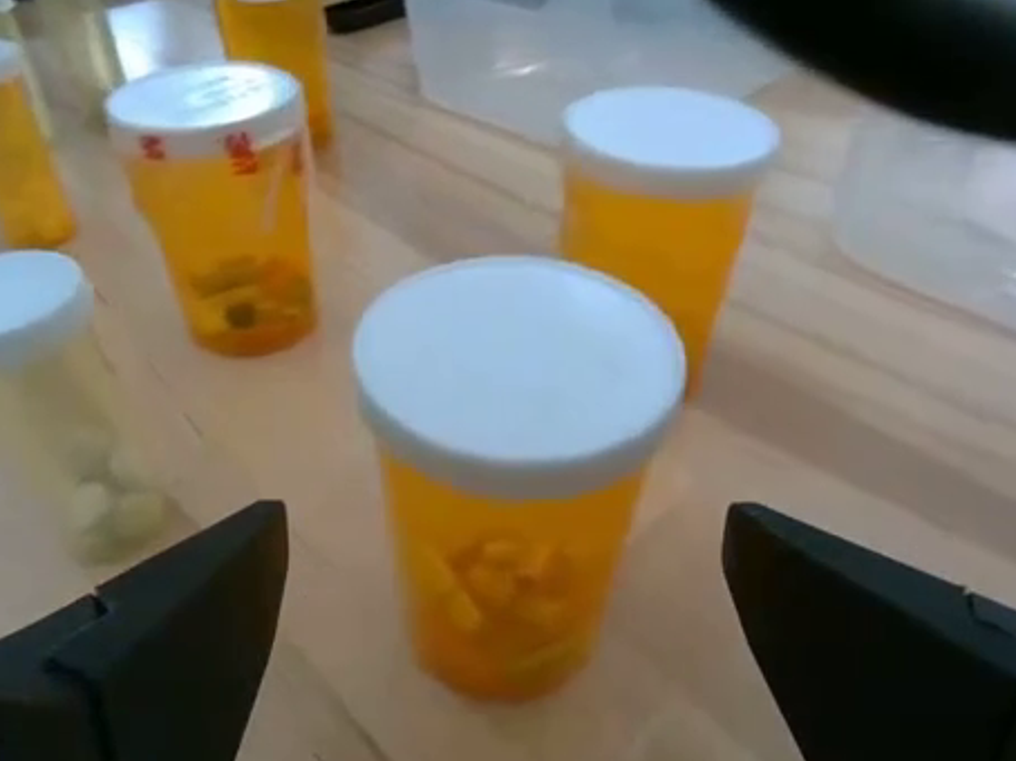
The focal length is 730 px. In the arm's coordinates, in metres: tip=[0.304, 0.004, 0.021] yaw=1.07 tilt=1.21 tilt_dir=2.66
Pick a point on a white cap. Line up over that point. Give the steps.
White cap: at (520, 356)
Going straight down, the gripper lands at: (517, 529)
Error right in the picture ≈ 0.000 m
Error up in the picture ≈ 0.007 m
Picture right, in the arm's axes = (cos(yaw), sin(yaw)) = (cos(1.07), sin(1.07)) = (0.480, 0.877)
Picture up, in the arm's axes = (-sin(yaw), cos(yaw)) = (-0.877, 0.480)
Move = error right × picture right + error up × picture up = 0.000 × (0.480, 0.877) + 0.007 × (-0.877, 0.480) = (-0.006, 0.003) m
Goal = tip + move = (0.304, 0.004) + (-0.006, 0.003) = (0.298, 0.007) m
Distance to move = √((-0.006)² + 0.003²) = 0.007 m
Lined up already (within 0.02 m)? 0.007 < 0.02, so yes
